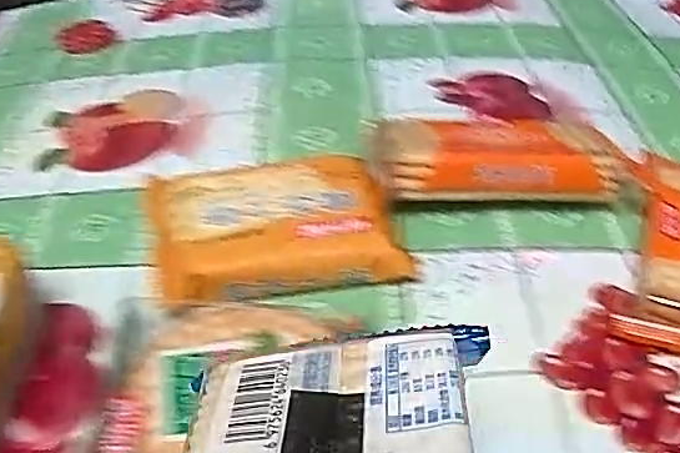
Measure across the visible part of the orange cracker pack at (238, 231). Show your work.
Physical span ~ 8.9 cm
Endpoints: (154, 241), (386, 215)
Span in pixels = sqrt((386 - 154)**2 + (241 - 215)**2) = 233 px
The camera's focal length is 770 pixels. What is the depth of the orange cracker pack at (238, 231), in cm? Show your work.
Distance = focal length * physical span / span in pixels = 770 * 8.9 / 233 = 29.4 cm
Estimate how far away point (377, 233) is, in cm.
28.4
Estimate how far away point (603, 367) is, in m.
0.25
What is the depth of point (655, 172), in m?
0.31
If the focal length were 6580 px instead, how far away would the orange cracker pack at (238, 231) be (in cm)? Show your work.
Distance = focal length * physical span / span in pixels = 6580 * 8.9 / 233 = 251.3 cm
